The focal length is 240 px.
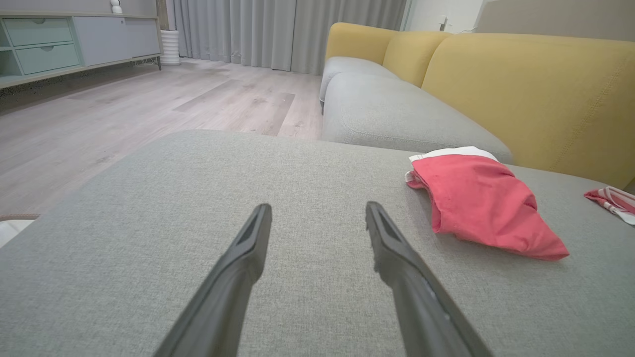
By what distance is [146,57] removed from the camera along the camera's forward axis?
2.33 m

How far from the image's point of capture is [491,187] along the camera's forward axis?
0.28 metres

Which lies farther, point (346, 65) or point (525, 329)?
point (346, 65)

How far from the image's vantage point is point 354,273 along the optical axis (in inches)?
8.91

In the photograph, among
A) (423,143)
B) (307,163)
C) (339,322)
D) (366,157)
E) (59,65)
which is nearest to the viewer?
(339,322)

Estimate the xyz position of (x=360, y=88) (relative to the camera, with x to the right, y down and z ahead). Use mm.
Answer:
(195, -457, 1090)

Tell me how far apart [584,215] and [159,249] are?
57.5cm

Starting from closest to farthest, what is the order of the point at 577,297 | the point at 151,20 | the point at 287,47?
1. the point at 577,297
2. the point at 151,20
3. the point at 287,47

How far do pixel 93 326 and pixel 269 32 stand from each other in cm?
396.1

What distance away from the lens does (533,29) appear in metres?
1.13

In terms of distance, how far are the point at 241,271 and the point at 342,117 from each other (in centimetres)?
78.4

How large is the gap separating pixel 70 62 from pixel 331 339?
7.949 ft

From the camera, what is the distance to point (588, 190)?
0.45m

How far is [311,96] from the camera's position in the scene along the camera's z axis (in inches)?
95.05

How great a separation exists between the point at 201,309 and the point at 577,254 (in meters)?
0.41

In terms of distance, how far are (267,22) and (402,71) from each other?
2352mm

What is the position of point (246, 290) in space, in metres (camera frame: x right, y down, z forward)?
(-0.022, 0.032, 0.076)

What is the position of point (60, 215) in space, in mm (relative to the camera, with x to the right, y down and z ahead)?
(-287, 29, 256)

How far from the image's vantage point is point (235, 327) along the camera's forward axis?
6.6cm

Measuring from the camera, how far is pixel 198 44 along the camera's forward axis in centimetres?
344.5

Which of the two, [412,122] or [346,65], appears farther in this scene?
[346,65]

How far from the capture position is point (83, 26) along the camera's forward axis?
62.87 inches

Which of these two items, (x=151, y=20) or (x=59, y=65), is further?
(x=151, y=20)
